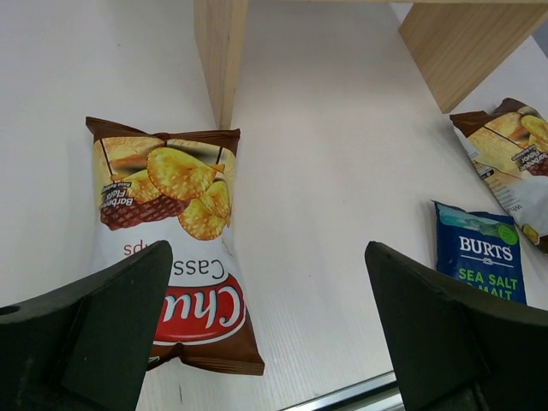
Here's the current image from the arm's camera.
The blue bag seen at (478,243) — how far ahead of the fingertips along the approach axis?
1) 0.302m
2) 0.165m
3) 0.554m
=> 2
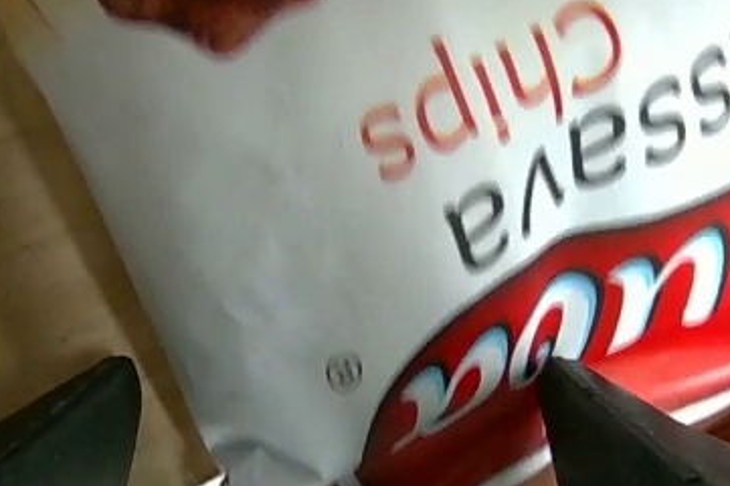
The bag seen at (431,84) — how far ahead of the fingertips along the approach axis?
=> 0.014m
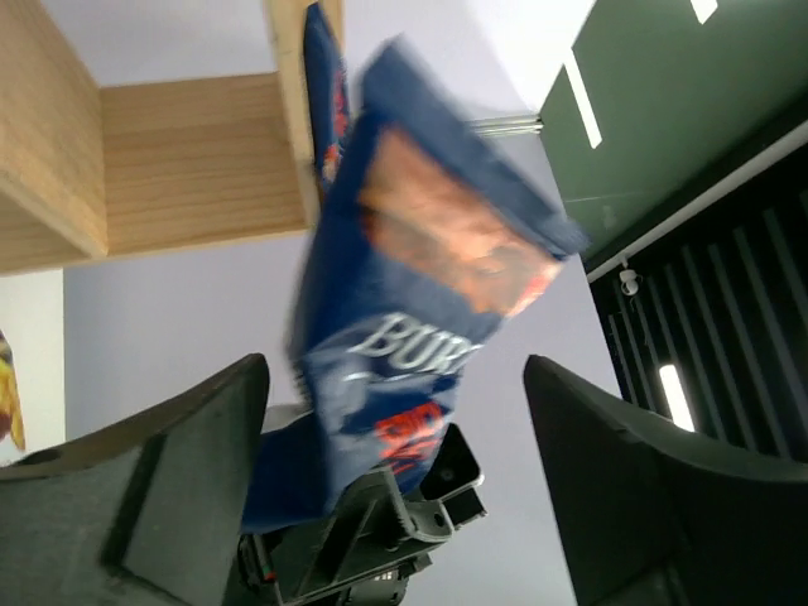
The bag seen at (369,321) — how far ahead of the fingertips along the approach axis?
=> 0.006m
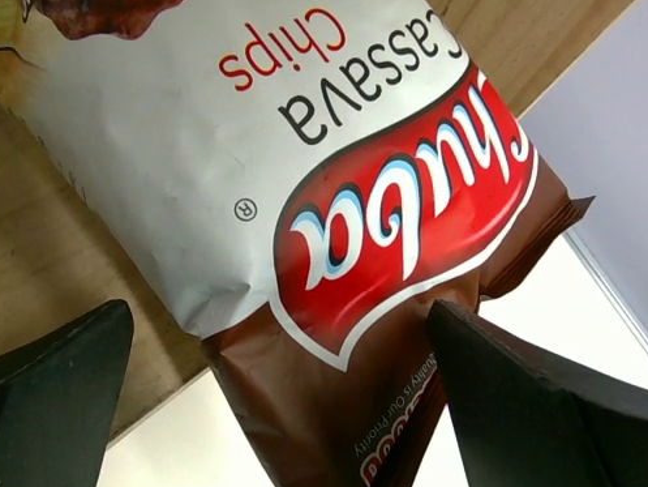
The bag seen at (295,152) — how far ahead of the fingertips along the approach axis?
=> 0.018m
